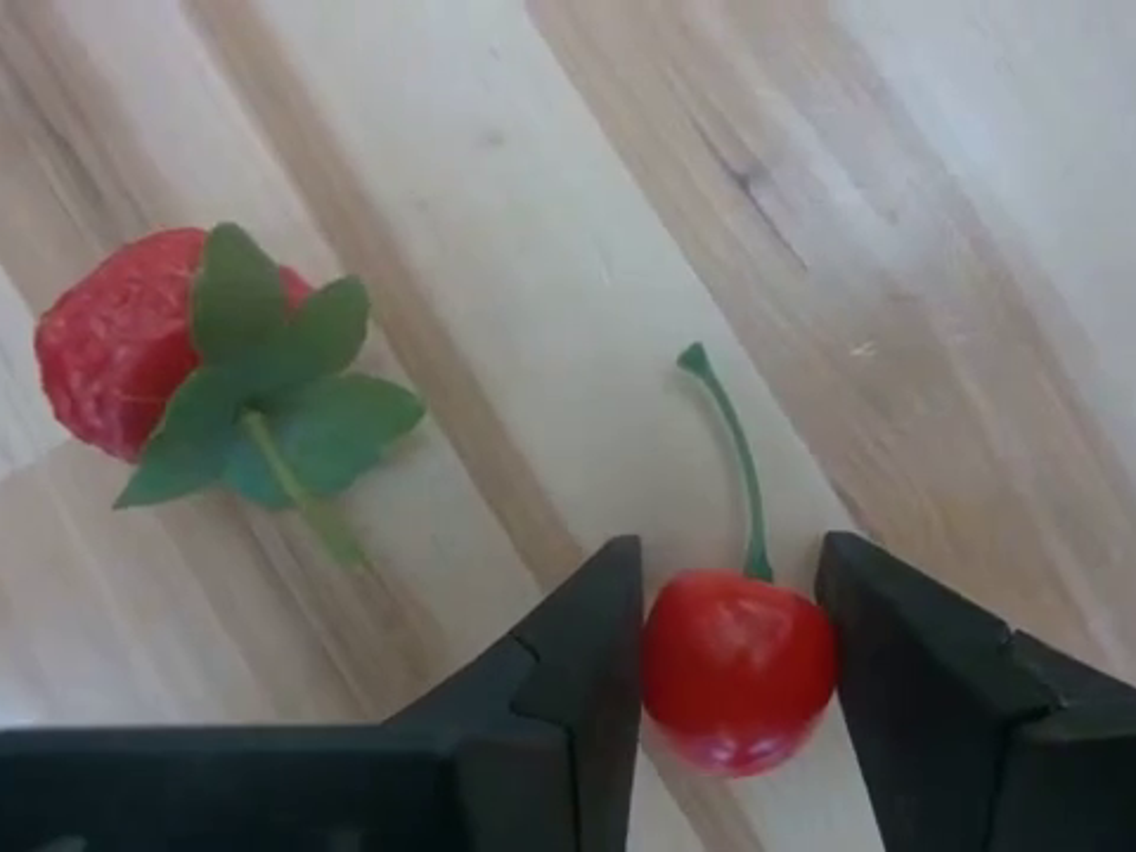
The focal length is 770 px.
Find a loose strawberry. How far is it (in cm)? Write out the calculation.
Pixel: (140, 346)
Opposite edges: (64, 427), (187, 228)
Size in the image = sqrt((187 - 64)^2 + (427 - 228)^2) = 234 px
Physical size: about 2.7 cm
Distance from the camera = focal length * physical size / size in the image = 770 * 2.7 / 234 = 8.9 cm
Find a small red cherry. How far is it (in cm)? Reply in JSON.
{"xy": [734, 673], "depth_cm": 8.8}
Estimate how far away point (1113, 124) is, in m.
0.112
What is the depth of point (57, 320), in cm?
8.6
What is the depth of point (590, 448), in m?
0.113
